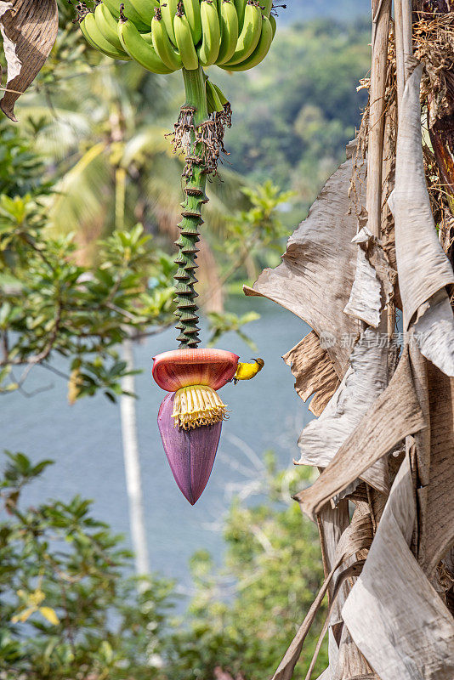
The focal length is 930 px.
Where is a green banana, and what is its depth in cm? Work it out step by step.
Pixel: (163, 42)
Edges: (155, 9), (174, 70)
Span in pixels = √((174 − 155)² + (70 − 9)²) = 64 px
Real span ≈ 10.6 cm
Depth = focal length × real span ÷ span in pixels = 930 × 10.6 ÷ 64 = 154.0 cm
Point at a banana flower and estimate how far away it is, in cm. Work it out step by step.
Pixel: (192, 411)
Edges: (189, 501), (195, 348)
Span in pixels = √((195 − 189)² + (501 − 348)²) = 153 px
Real span ≈ 25.4 cm
Depth = focal length × real span ÷ span in pixels = 930 × 25.4 ÷ 153 = 154.4 cm
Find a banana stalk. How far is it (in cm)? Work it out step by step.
Pixel: (190, 208)
Edges: (185, 348), (198, 68)
Span in pixels = √((198 − 185)² + (348 − 68)²) = 280 px
Real span ≈ 46.8 cm
Depth = focal length × real span ÷ span in pixels = 930 × 46.8 ÷ 280 = 155.4 cm
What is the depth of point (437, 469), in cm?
154.0
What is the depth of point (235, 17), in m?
1.57
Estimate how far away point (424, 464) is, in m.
1.53
